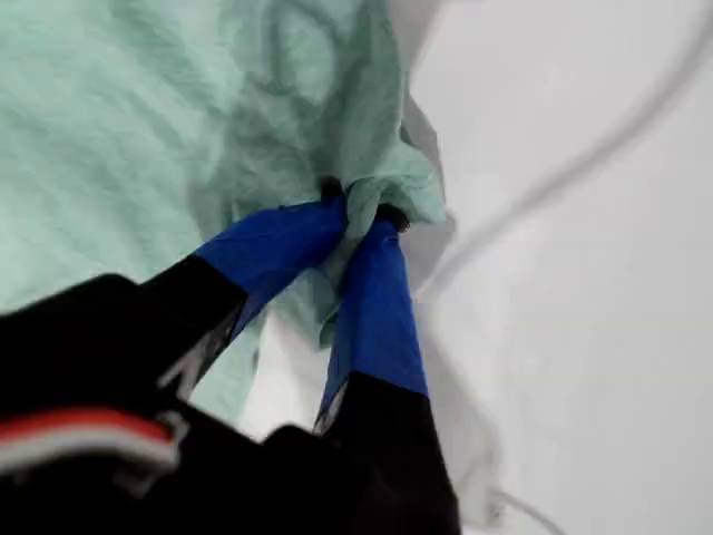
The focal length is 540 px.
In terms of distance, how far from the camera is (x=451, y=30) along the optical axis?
19.9 centimetres

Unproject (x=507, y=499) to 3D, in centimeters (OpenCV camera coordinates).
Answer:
(7.3, 11.1, 26.2)

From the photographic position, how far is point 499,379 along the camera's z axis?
24.1 centimetres

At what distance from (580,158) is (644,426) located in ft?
0.37

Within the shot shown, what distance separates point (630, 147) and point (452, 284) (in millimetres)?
84

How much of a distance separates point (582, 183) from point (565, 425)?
106 mm

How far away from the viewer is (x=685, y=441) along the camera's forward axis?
0.22 meters

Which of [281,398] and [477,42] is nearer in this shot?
[477,42]

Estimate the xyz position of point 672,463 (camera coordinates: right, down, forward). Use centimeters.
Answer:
(13.1, 8.0, 22.6)

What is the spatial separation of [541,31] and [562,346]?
0.396ft

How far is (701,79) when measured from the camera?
0.18m

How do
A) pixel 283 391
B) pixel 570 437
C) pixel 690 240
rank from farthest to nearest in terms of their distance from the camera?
pixel 283 391 > pixel 570 437 > pixel 690 240

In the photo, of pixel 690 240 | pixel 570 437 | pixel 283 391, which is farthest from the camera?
pixel 283 391

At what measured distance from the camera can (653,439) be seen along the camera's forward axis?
0.23 meters

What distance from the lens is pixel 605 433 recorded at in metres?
0.23

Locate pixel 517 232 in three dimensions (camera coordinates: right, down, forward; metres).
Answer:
(0.065, -0.014, 0.217)

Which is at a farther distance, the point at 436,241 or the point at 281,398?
the point at 281,398

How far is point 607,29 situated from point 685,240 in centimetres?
7.8

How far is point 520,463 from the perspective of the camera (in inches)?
9.94

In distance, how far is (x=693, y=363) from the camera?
210 mm

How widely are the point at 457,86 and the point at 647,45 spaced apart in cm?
6.3

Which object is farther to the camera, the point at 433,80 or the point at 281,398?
the point at 281,398

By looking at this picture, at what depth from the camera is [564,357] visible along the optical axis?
8.93 inches
